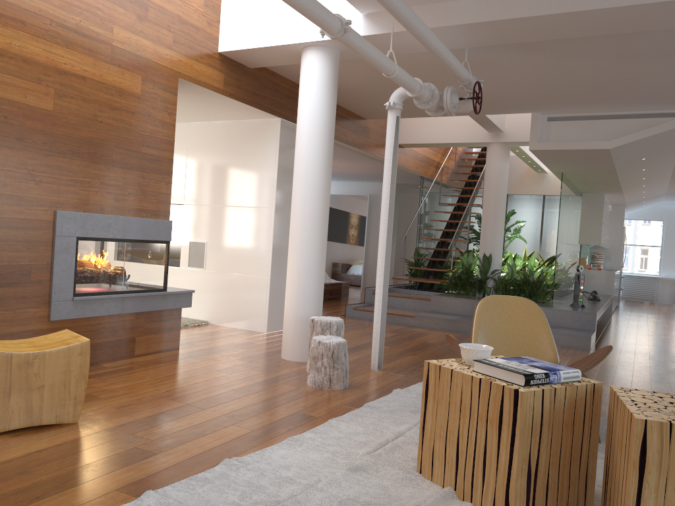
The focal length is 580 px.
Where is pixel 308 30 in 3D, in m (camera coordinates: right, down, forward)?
(-0.23, -1.81, 4.76)

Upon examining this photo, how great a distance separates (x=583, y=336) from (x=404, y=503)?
496cm

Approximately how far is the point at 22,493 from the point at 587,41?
15.3 feet

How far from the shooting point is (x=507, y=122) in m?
8.19

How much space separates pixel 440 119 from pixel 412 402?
574 cm

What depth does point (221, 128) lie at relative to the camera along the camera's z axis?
651cm

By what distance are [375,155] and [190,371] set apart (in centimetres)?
487

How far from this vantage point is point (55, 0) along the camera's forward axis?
378cm

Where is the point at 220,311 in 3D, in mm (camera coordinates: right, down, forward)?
(-1296, 646, 6477)

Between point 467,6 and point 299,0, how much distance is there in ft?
5.56

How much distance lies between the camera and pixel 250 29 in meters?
5.03

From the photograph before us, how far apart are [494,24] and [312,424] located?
118 inches

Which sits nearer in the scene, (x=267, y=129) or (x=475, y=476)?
(x=475, y=476)

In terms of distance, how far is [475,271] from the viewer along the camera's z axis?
9.40 meters

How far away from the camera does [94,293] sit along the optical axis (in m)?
4.19

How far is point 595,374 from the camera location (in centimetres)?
518

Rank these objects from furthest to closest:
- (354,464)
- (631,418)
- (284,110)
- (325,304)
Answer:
(325,304), (284,110), (354,464), (631,418)

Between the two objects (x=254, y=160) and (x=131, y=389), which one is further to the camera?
(x=254, y=160)

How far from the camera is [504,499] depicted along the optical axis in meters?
2.19

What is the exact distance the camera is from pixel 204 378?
161 inches

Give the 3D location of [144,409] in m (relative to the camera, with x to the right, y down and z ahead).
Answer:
(-1.09, 0.88, 3.30)

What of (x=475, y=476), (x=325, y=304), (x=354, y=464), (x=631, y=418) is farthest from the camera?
(x=325, y=304)

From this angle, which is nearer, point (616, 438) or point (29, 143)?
point (616, 438)
